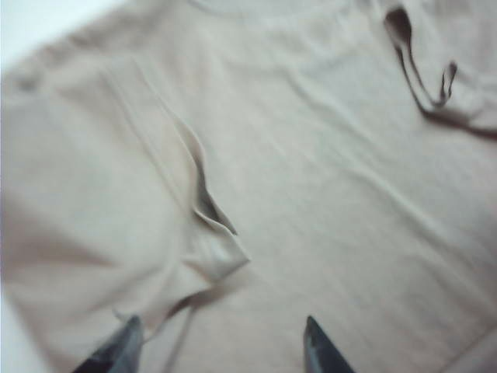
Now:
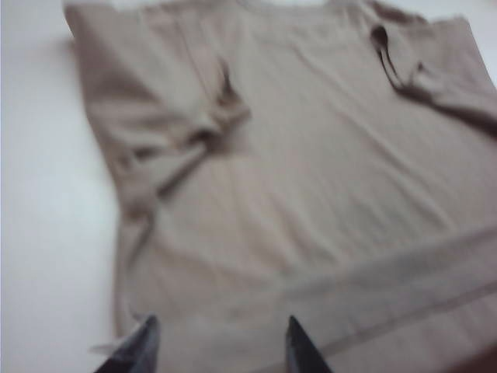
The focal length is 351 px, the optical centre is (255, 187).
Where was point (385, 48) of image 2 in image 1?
[407, 45]
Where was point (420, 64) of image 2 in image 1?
[453, 65]
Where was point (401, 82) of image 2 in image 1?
[430, 102]
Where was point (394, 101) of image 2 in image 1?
[422, 134]
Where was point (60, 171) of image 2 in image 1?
out of view
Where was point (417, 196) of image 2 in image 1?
[456, 280]
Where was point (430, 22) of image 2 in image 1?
out of view
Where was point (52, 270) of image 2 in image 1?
out of view
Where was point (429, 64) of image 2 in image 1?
[465, 62]
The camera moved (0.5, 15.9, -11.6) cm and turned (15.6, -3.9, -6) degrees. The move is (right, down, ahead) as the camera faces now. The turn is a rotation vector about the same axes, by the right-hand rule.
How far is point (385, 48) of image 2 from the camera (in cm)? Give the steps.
In image 1: (407, 45)
Lens distortion: small
With the camera's turn undone = (407, 45) rotated by (-15.6, 3.9, 6) degrees = (434, 162)
Shift in y = 162 − 48 = 114 px
Pixels from centre = 162 − 187 = -25 px
Depth = (focal length × move down − pixels from centre × move ahead) ÷ shift = (351 × 15.9 − (-25) × (-11.6)) ÷ 114 = (5580.9 − 290) ÷ 114 = 5290.9 ÷ 114 = 46.4 cm
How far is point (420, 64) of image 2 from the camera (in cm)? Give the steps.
In image 1: (453, 65)
Lens distortion: small
With the camera's turn undone = (453, 65) rotated by (-15.6, 3.9, 6) degrees = (482, 184)
Shift in y = 184 − 64 = 120 px
Pixels from centre = 184 − 187 = -3 px
Depth = (focal length × move down − pixels from centre × move ahead) ÷ shift = (351 × 15.9 − (-3) × (-11.6)) ÷ 120 = (5580.9 − 34.8) ÷ 120 = 5546.1 ÷ 120 = 46.2 cm
